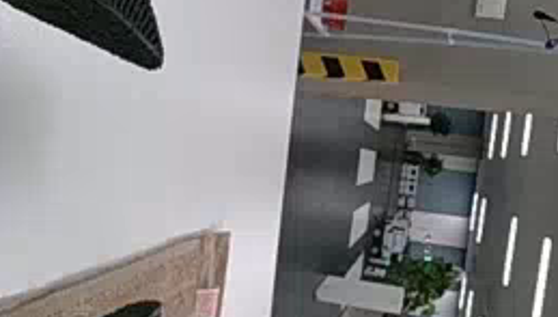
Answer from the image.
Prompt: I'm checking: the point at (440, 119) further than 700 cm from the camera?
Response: Yes.

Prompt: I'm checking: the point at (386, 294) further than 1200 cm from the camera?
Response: No.

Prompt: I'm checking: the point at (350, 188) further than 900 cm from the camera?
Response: No.

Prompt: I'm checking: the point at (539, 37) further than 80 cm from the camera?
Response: Yes.

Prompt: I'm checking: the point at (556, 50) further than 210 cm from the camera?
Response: No.

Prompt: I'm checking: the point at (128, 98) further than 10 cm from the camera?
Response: Yes.

